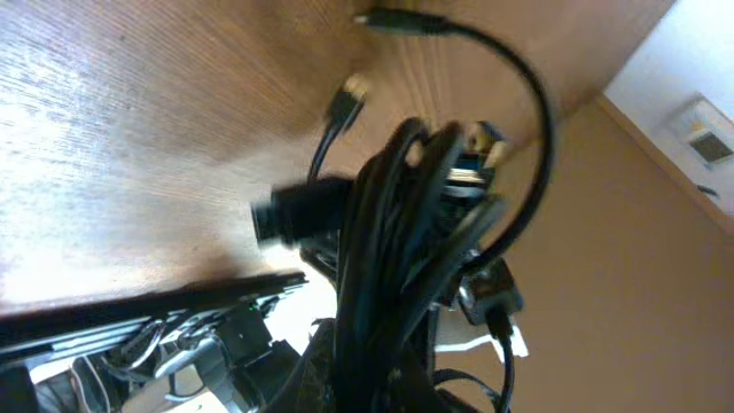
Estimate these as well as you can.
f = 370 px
Prompt: Give me the depth of the slim dark plug seen at [390, 21].
Response: about 215 mm

Prompt: What's the z-distance of the spot at [608, 208] from the camera?
Response: about 891 mm

Prompt: What distance is the spot at [219, 192] from the camera at?
Response: about 272 mm

Prompt: For the spot at [284, 28] and the spot at [679, 188], which is farther from the camera?
Response: the spot at [679, 188]

Prompt: Tell me if the spot at [638, 146] is nearer to the camera than 470 mm.
Response: no

Prompt: Is the spot at [560, 95] further away from the camera than the spot at [681, 172]?
Response: no

Prompt: The slim dark plug seen at [390, 21] and the spot at [219, 192]: distance?
Response: about 165 mm

